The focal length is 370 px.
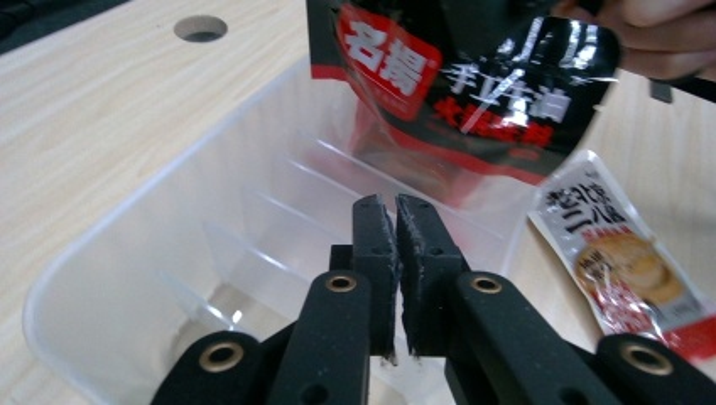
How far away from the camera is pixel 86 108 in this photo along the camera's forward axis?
0.279 metres

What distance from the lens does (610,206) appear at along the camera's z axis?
273 mm

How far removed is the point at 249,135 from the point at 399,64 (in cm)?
8.2

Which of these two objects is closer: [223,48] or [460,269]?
[460,269]

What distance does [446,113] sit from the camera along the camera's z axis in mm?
150

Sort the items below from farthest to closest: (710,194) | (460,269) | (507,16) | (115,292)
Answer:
(710,194) > (115,292) > (507,16) > (460,269)

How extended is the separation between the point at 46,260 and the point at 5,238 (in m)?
0.030

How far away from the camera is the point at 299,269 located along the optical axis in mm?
222

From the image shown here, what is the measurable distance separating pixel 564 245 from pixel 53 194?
0.340 meters

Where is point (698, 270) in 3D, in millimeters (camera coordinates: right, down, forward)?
(246, 49, 264)

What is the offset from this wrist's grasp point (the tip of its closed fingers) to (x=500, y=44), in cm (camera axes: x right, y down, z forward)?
(4.1, -6.4, 1.6)

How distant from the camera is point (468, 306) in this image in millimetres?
64

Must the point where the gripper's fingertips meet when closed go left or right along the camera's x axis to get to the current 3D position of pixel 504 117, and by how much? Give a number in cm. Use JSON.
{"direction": "right", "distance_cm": 4.8}

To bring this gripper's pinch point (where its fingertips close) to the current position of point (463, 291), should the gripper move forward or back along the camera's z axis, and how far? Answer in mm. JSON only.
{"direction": "back", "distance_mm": 46}

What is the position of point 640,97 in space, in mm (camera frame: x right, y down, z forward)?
(300, -112, 386)

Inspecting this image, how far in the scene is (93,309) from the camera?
134 mm

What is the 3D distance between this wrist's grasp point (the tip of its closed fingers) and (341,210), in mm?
138

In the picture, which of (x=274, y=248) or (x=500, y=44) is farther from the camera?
(x=274, y=248)

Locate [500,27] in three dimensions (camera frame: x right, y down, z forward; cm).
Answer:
(4.7, -5.8, 12.0)

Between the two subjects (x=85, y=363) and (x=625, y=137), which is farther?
(x=625, y=137)

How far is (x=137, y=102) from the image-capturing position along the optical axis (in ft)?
0.954

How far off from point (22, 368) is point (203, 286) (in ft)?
0.294

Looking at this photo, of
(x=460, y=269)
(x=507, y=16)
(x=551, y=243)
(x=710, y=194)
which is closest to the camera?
(x=460, y=269)

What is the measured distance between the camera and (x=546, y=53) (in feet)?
0.440

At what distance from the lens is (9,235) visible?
0.215 m

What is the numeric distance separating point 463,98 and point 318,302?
109 mm

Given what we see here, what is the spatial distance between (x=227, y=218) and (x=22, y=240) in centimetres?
13.3
